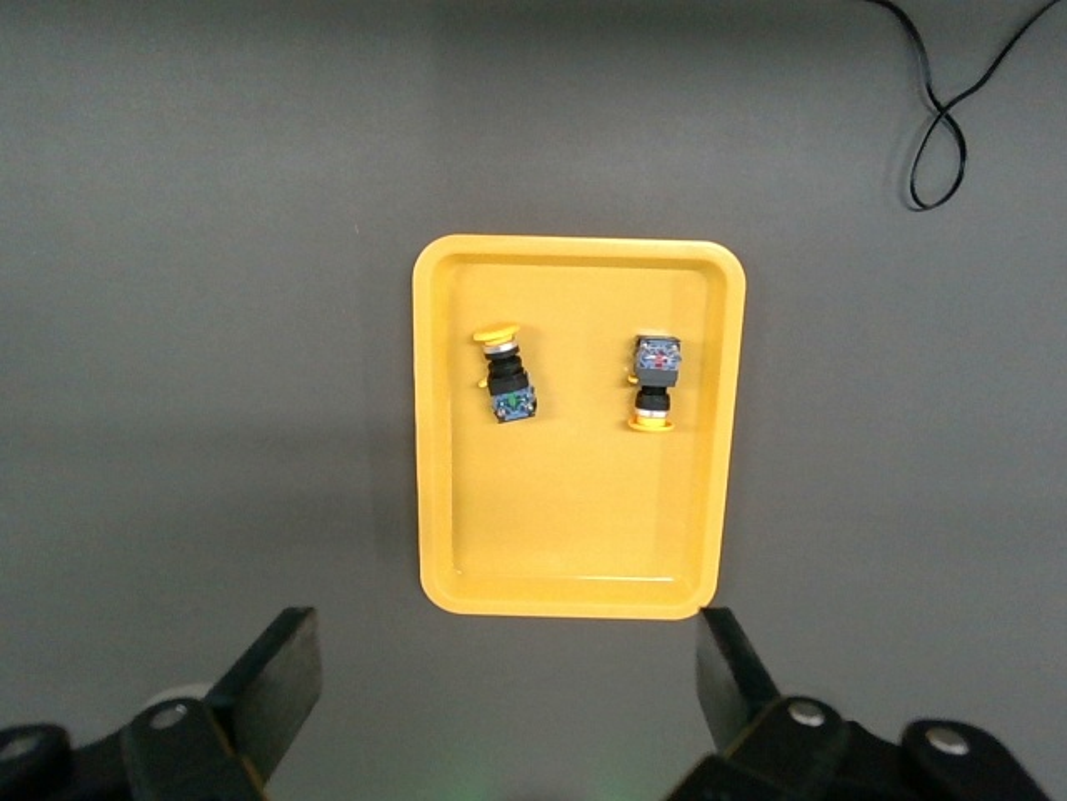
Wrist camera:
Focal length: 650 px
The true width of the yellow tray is 0.264m.
